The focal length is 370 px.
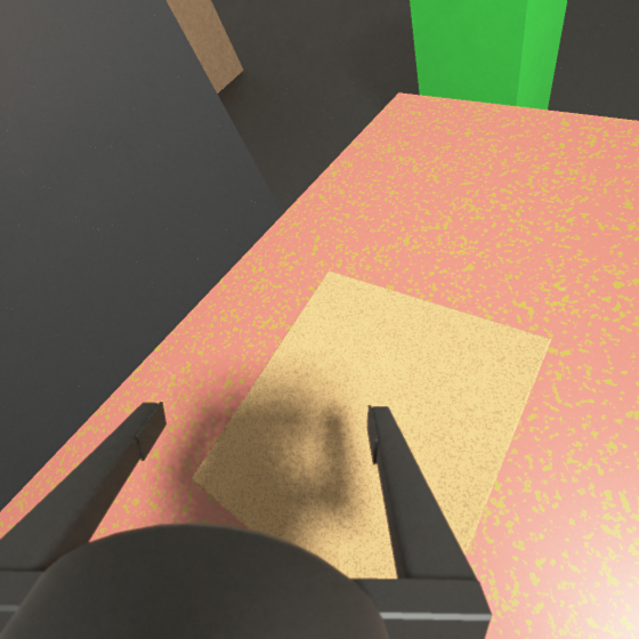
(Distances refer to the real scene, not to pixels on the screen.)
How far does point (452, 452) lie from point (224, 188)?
60.7 centimetres

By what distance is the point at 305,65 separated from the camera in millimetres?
2277

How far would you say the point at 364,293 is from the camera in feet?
0.664

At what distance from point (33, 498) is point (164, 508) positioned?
0.336 ft

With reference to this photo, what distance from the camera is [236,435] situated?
0.184 m

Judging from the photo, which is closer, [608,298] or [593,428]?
[593,428]

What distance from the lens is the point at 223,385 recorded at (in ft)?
0.756

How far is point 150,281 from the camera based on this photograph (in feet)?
2.029

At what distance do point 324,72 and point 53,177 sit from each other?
2.137 m

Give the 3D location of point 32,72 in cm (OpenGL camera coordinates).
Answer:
(-31.8, 27.4, -41.0)

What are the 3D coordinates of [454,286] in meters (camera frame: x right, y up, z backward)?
(0.078, 0.019, -0.212)

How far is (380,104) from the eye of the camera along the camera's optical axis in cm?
180.0

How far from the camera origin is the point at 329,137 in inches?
70.83

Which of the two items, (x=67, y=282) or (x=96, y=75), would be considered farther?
(x=67, y=282)

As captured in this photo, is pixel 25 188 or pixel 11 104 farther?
pixel 25 188

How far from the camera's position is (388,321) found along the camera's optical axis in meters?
0.189

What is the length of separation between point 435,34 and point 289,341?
1282 mm
